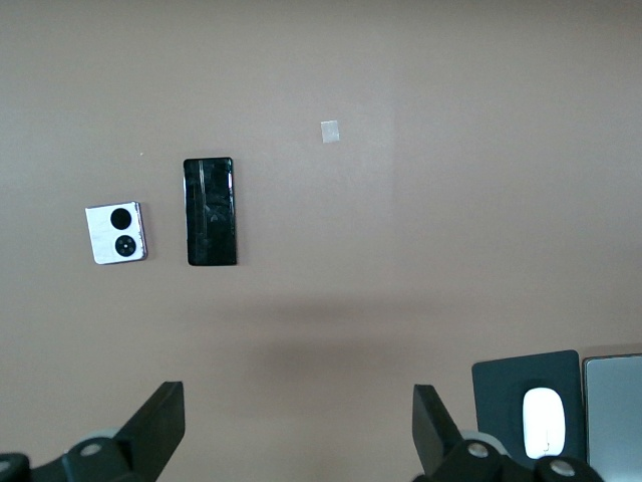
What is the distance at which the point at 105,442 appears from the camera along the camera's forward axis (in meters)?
0.11

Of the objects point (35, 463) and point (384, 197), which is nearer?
point (384, 197)

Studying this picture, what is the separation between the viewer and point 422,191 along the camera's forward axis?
0.57 m

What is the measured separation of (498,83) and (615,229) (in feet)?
0.90

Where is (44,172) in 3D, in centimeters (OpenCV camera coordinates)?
(-41.7, -10.9, 57.4)

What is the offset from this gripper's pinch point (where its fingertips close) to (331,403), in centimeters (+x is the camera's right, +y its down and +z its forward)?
(2.2, 18.1, 43.3)

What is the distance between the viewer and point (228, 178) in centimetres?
56.4

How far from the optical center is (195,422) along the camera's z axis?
1.982 ft

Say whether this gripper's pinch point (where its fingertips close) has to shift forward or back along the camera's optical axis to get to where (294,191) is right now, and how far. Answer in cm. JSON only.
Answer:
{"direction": "forward", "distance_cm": 40.6}

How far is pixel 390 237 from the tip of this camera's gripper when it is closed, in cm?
43.0

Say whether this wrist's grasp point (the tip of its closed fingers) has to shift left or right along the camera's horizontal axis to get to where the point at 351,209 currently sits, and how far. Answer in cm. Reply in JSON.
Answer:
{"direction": "right", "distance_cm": 5.0}

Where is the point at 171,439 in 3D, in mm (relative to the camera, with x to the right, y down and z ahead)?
(-55, 69, 138)

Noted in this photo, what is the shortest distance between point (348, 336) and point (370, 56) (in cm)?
40.9

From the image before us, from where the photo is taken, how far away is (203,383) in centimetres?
59.8

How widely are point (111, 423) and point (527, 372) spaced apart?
2.130 ft

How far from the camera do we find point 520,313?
0.58 m

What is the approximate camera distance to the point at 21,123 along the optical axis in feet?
1.86

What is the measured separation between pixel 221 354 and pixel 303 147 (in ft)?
1.10

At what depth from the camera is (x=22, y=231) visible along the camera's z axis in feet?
1.91

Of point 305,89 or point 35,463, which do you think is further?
point 35,463

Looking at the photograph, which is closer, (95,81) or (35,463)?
(95,81)

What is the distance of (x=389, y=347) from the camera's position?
588 millimetres

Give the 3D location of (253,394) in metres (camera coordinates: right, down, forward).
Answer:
(-0.109, 0.229, 0.598)

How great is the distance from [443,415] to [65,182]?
0.64 metres

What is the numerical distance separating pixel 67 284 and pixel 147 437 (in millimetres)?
576
